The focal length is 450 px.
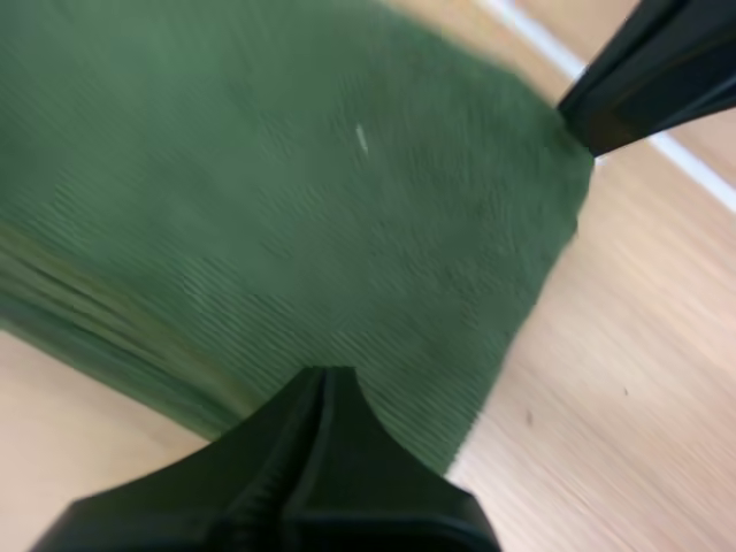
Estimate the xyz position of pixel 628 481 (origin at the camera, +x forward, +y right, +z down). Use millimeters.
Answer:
(161, 92, 76)

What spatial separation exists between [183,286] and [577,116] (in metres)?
0.150

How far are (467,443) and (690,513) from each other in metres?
0.093

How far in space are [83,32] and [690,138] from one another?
0.265 meters

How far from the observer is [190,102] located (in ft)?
0.554

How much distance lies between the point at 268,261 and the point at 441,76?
10.8 cm

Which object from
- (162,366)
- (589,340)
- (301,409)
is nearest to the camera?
(301,409)

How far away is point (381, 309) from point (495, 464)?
6.5cm

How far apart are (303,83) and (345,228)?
0.064 metres

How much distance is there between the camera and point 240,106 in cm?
17.4

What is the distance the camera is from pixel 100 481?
11.9 centimetres

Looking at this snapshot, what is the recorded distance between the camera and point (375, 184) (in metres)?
0.176

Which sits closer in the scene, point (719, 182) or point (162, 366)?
point (162, 366)

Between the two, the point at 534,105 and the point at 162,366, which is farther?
the point at 534,105

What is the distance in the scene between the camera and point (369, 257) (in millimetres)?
168

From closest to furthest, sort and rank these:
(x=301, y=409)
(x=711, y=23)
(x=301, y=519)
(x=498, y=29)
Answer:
1. (x=301, y=519)
2. (x=301, y=409)
3. (x=711, y=23)
4. (x=498, y=29)

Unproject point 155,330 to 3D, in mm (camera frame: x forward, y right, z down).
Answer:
(146, -72, 19)

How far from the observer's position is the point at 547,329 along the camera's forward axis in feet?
0.552

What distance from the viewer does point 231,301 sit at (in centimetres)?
15.4

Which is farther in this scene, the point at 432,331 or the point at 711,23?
the point at 432,331

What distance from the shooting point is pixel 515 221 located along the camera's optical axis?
0.179 meters

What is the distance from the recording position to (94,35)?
15.8 centimetres

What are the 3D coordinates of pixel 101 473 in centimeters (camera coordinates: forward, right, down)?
(12.0, -7.4, 5.4)
